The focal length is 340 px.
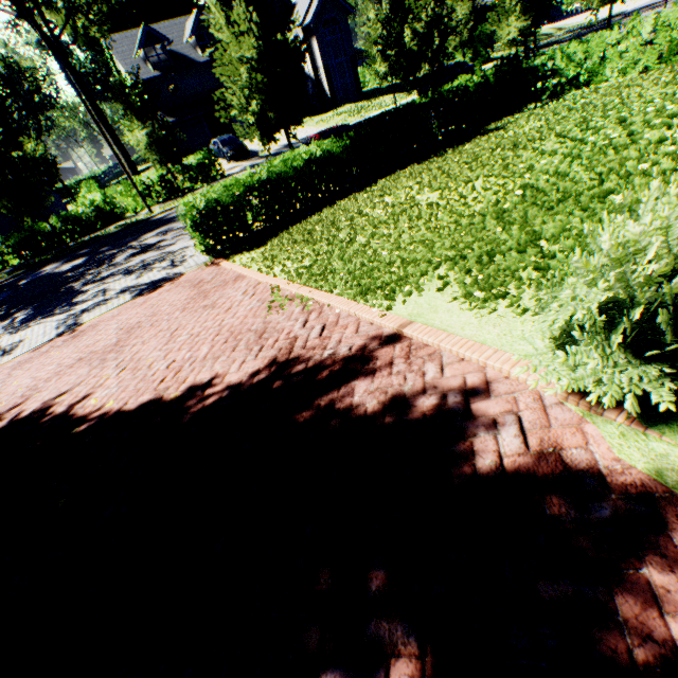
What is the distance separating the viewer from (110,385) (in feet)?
17.3

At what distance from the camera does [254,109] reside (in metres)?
11.7

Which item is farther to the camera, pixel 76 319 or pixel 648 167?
pixel 76 319

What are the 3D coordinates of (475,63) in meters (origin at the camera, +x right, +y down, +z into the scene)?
(13.53, -27.42, 33.69)

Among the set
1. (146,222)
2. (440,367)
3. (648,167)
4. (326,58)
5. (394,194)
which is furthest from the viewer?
(326,58)

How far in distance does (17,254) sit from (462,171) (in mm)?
24942

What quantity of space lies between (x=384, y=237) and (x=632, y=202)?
388 centimetres

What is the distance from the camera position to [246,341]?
190 inches

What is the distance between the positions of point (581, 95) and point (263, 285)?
40.2 ft

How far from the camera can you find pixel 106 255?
15484 mm

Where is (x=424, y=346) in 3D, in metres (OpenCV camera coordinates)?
(0.85, 0.08, 3.38)

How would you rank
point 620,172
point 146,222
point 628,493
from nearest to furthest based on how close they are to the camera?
1. point 628,493
2. point 620,172
3. point 146,222

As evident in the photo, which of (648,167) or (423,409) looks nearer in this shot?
(423,409)

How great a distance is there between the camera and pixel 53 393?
230 inches

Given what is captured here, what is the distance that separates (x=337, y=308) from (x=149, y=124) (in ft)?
67.0

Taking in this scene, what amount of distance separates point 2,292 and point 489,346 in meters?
21.2

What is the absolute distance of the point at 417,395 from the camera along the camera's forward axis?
2875mm

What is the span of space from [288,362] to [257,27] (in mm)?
11175

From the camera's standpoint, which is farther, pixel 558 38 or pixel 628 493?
pixel 558 38

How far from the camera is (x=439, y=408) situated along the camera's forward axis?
8.83 feet

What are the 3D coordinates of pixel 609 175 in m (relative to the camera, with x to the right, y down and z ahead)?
(2.86, -1.73, 3.58)

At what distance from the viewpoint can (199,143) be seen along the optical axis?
3538cm

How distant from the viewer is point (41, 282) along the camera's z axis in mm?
15055
